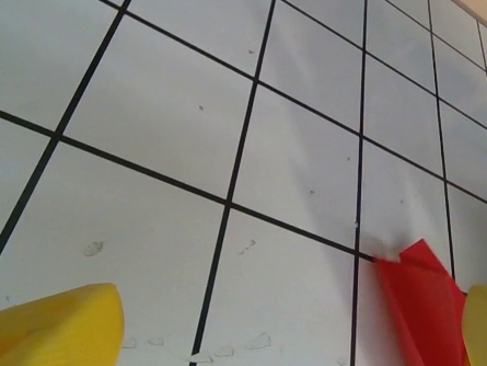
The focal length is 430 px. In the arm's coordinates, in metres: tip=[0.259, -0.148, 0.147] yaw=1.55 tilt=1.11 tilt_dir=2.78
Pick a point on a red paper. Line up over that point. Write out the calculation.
Red paper: at (425, 299)
Going straight down, the gripper lands at: (114, 357)
Error right in the picture ≈ 0.192 m
Error up in the picture ≈ 0.046 m
Picture right, in the arm's axes = (cos(yaw), sin(yaw)) = (cos(1.55), sin(1.55)) = (0.021, 1.000)
Picture up, in the arm's axes = (-sin(yaw), cos(yaw)) = (-1.000, 0.021)
Move = error right × picture right + error up × picture up = 0.192 × (0.021, 1.000) + 0.046 × (-1.000, 0.021) = (-0.042, 0.193) m
Target = tip + move = (0.259, -0.148) + (-0.042, 0.193) = (0.217, 0.045) m
Distance to move = √((-0.042)² + 0.193²) = 0.198 m
Already lined up (within 0.02 m)? 0.198 ≥ 0.02, so no
